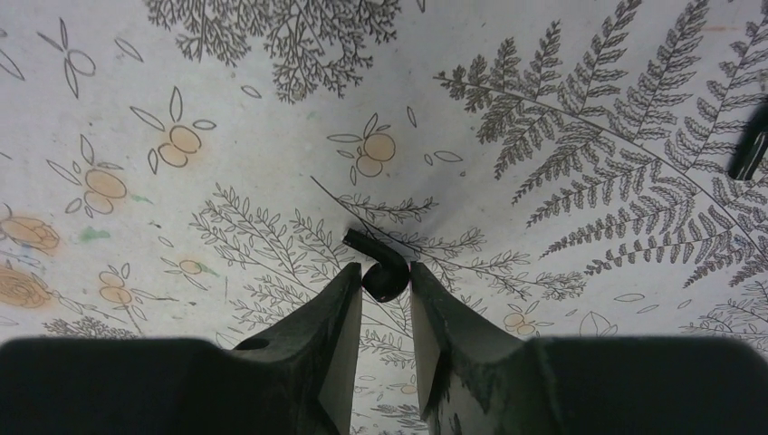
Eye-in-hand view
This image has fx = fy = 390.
How far are the fingers' ends from the tiny black earbud? Roughly is fine.
=> 5 mm
